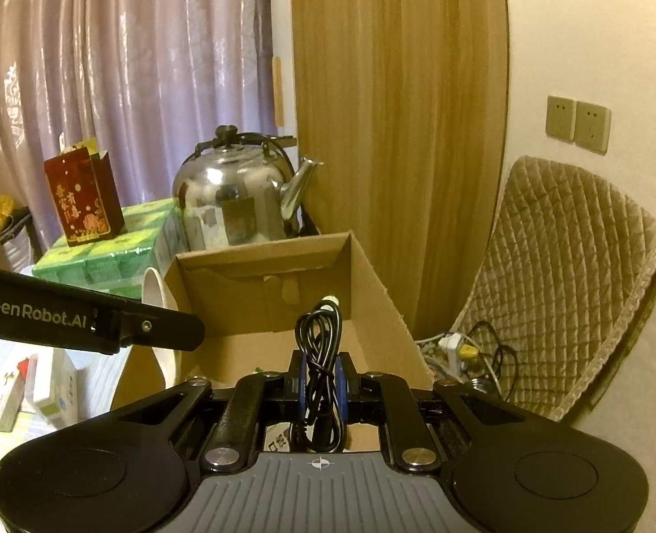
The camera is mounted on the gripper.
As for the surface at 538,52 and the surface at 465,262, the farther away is the surface at 465,262.
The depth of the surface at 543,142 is 575 mm.
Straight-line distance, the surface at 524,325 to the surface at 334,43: 680 mm.
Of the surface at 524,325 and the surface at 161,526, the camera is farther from the surface at 524,325.
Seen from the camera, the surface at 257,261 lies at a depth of 382 mm.
